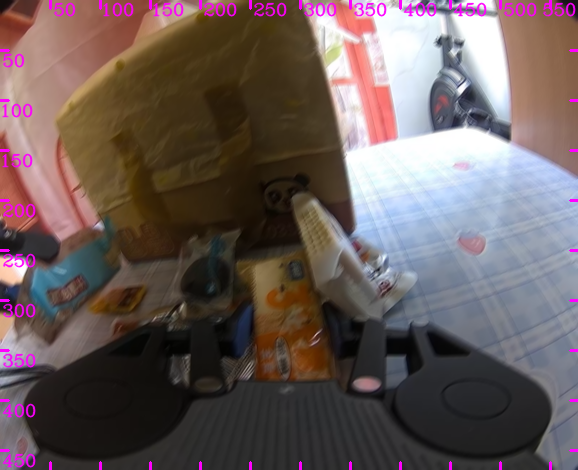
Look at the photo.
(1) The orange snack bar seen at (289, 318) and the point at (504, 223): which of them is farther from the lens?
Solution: The point at (504, 223)
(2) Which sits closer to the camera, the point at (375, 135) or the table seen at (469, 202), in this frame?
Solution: The table seen at (469, 202)
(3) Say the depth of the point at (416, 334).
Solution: ~7.6 centimetres
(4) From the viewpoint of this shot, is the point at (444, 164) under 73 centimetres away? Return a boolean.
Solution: True
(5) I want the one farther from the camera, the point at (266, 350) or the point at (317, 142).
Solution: The point at (317, 142)
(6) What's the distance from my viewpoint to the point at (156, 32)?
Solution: ~14.8 centimetres
